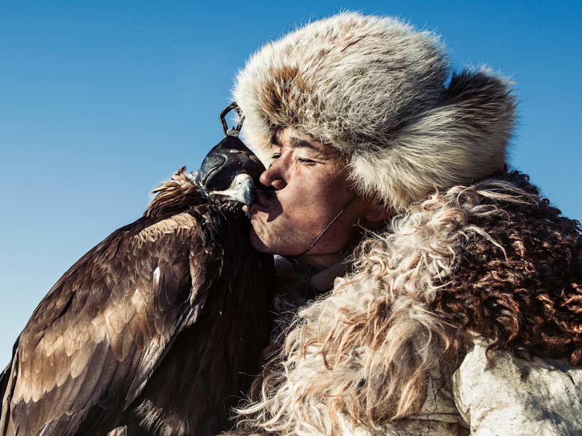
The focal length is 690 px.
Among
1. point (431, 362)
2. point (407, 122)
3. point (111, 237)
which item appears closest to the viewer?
point (431, 362)

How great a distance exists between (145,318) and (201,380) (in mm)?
345

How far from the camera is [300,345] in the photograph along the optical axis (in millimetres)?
2605

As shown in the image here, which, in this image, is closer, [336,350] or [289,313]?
[336,350]

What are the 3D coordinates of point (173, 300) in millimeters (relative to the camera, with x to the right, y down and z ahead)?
(-483, 339, 2823)

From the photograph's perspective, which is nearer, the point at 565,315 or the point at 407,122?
the point at 565,315

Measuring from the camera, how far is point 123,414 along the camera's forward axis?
2.81 meters

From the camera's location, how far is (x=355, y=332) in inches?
94.9

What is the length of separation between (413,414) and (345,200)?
0.99m

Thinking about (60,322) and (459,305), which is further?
(60,322)

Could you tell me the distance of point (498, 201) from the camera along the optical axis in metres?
2.55

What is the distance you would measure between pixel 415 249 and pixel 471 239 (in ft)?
0.65

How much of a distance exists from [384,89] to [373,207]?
56 cm

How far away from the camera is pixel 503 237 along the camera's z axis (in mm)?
2406

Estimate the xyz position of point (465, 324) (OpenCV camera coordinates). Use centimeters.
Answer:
(58, 36, 229)

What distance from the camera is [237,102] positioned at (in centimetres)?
319

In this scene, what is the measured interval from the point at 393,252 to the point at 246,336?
82cm

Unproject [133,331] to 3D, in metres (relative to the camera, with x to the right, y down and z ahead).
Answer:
(-0.65, 0.47, 2.87)

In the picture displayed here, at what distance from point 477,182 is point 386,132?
41 cm

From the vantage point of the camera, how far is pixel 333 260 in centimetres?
310

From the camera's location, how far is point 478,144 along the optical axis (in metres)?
2.67

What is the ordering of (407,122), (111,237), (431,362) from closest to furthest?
(431,362)
(407,122)
(111,237)

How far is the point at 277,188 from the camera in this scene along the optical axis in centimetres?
304
